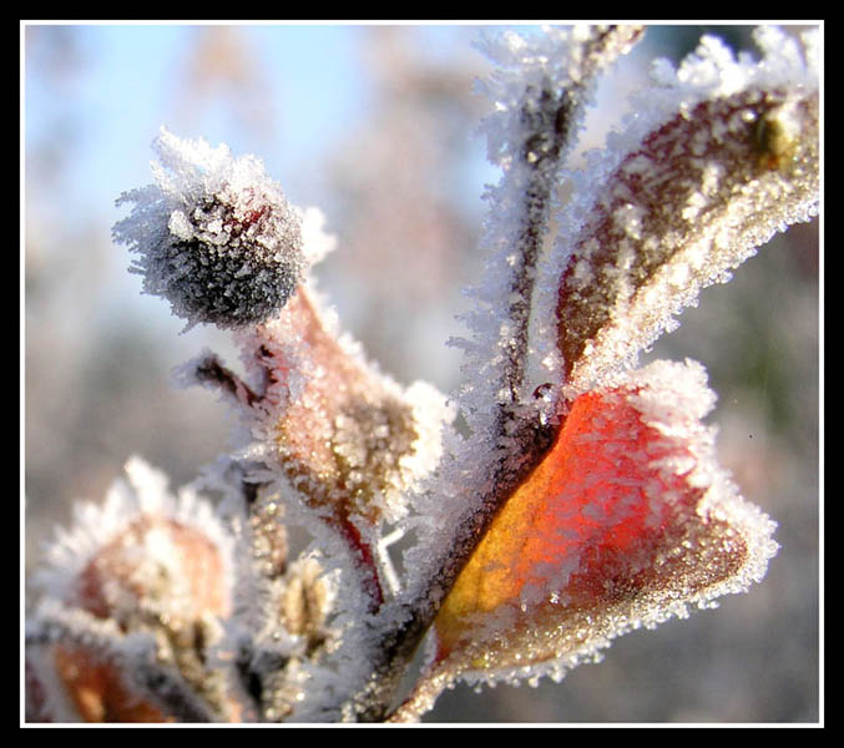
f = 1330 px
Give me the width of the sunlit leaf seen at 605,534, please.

11 millimeters.

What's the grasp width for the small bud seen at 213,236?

11 millimeters.

